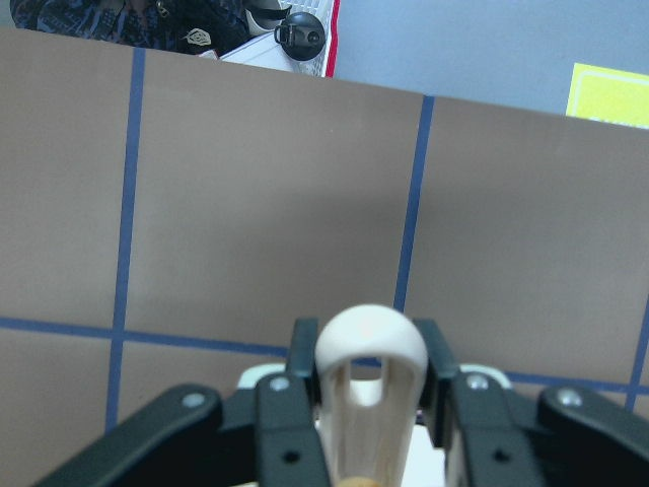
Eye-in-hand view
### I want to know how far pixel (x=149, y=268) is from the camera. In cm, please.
I'd say 39.5 cm.

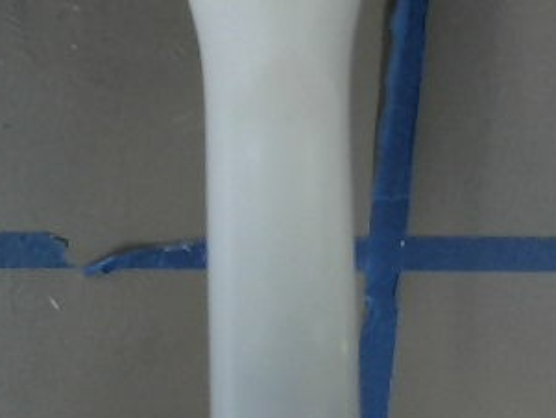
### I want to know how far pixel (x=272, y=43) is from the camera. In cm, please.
I'd say 12.9 cm.

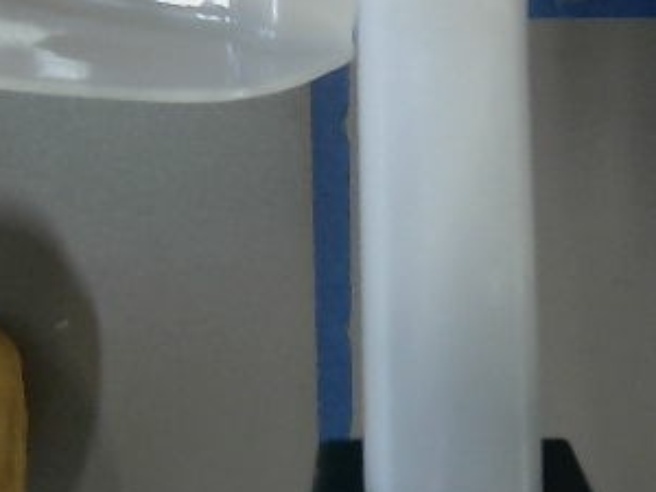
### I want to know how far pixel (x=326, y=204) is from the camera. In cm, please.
I'd say 26.6 cm.

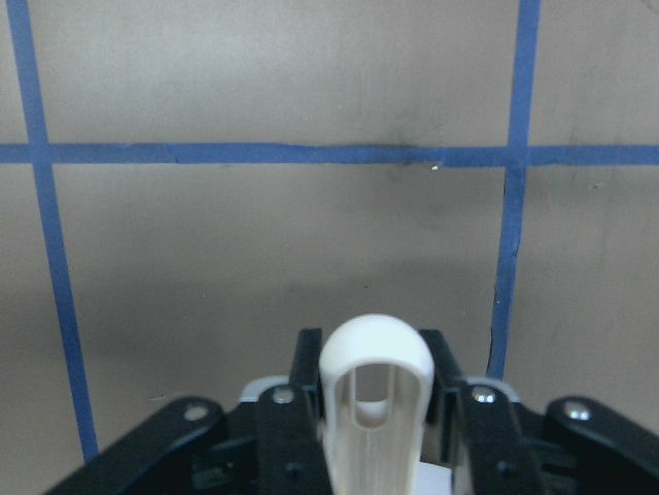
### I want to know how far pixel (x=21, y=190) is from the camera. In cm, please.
I'd say 24.7 cm.

